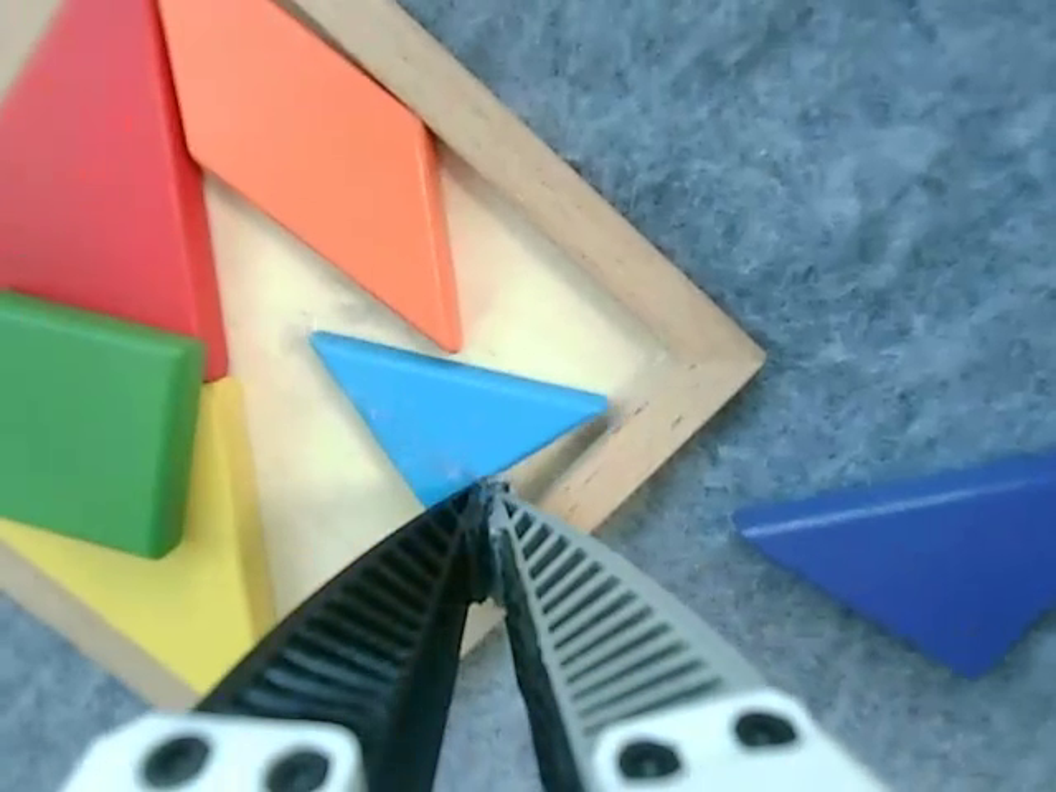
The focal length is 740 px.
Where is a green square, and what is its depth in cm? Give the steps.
Location: (91, 414)
Edges: (76, 539), (104, 316)
Span in the image = √((104 - 76)² + (539 - 316)²) = 225 px
True span ≈ 3.5 cm
Distance = focal length × true span / span in the image = 740 × 3.5 / 225 = 11.5 cm
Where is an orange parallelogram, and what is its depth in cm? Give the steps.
Location: (315, 165)
Edges: (274, 220), (376, 84)
Span in the image = √((376 - 274)² + (220 - 84)²) = 170 px
True span ≈ 2.4 cm
Distance = focal length × true span / span in the image = 740 × 2.4 / 170 = 10.4 cm
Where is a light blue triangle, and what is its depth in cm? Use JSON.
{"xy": [454, 421], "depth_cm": 11.7}
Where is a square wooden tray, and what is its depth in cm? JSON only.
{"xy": [664, 330], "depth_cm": 11.1}
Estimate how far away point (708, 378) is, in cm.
11.1
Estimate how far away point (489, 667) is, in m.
0.135
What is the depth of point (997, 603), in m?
0.115
